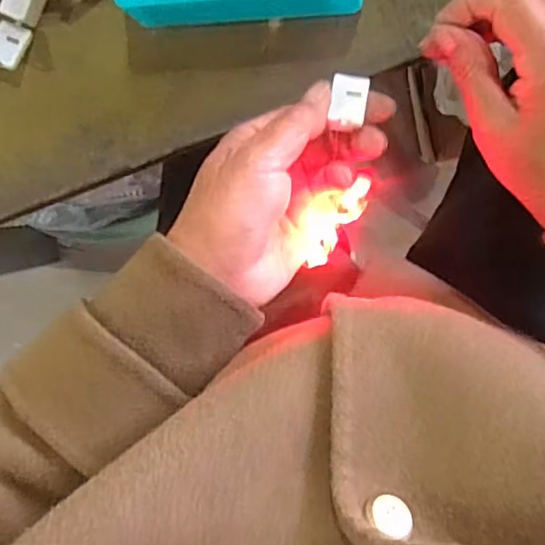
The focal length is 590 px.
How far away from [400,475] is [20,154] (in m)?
0.298

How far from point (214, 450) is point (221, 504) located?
17mm

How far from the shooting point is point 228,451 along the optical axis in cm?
19.7

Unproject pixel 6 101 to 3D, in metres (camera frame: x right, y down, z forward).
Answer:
(-0.159, -0.103, 0.369)

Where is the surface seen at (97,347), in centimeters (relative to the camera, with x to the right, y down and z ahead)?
(-7.6, 3.3, 27.0)

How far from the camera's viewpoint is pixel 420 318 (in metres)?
0.232

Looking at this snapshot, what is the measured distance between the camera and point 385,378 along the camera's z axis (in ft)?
0.707

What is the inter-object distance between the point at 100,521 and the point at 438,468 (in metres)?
0.106

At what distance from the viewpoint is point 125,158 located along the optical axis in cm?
36.4

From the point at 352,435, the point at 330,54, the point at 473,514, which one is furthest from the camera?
the point at 330,54

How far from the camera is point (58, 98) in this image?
14.34 inches

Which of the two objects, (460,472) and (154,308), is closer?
(460,472)

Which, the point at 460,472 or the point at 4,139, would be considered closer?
the point at 460,472

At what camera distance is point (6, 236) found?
0.944 m

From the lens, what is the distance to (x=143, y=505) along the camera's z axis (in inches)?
7.19

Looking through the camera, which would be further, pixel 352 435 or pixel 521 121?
pixel 521 121

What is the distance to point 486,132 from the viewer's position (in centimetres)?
28.3

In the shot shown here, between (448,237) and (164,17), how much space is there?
282 millimetres

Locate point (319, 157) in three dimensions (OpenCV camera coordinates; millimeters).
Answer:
(27, -64, 323)

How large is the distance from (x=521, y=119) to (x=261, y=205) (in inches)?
5.15

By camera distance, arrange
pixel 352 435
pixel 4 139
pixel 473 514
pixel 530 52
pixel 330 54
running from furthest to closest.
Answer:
pixel 4 139 > pixel 330 54 > pixel 530 52 > pixel 352 435 > pixel 473 514

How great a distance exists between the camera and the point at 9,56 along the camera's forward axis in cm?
35.7

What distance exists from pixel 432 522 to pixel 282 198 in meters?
0.162
